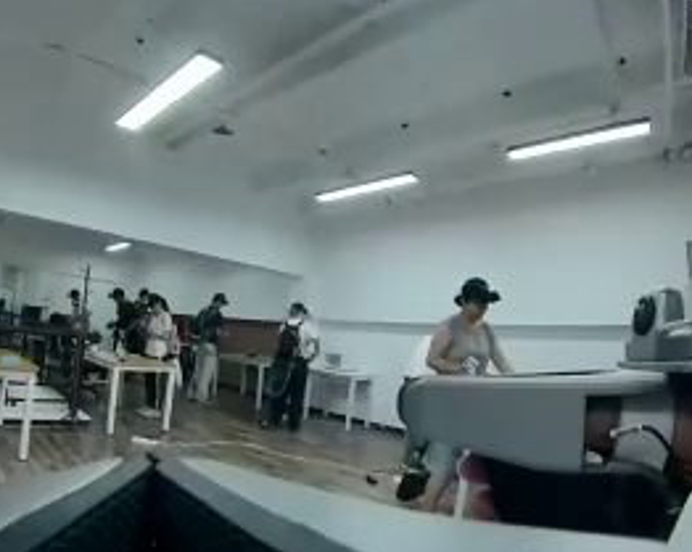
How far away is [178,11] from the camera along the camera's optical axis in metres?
2.545

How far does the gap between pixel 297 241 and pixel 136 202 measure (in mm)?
2788

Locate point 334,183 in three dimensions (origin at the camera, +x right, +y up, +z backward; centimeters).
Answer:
(-12.3, 123.9, -554.4)

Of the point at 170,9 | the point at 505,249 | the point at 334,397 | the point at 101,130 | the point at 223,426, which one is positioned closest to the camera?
the point at 170,9

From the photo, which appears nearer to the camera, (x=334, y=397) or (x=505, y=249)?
(x=505, y=249)

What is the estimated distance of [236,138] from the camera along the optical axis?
4.369m

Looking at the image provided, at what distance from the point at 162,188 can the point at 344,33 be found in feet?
8.945

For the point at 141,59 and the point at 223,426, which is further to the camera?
the point at 223,426

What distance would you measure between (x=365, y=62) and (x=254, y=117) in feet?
4.345

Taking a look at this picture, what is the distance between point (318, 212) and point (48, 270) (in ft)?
15.619

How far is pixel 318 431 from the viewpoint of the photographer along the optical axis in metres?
4.946

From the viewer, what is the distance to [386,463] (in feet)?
13.312

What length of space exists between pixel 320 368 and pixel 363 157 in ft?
9.434

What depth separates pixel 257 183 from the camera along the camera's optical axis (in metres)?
5.545

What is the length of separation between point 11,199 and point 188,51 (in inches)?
87.83

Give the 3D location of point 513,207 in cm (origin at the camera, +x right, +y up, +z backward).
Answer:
(203.9, 78.6, -514.0)

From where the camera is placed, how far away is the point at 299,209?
639.0cm

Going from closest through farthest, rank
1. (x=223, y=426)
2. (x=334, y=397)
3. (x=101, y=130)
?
1. (x=101, y=130)
2. (x=223, y=426)
3. (x=334, y=397)

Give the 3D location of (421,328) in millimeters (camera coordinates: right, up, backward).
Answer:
(974, -669, -5522)

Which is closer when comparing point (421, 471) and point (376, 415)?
point (421, 471)

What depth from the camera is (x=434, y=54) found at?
10.580 feet

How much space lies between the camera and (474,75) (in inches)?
137.09

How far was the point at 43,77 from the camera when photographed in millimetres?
2857
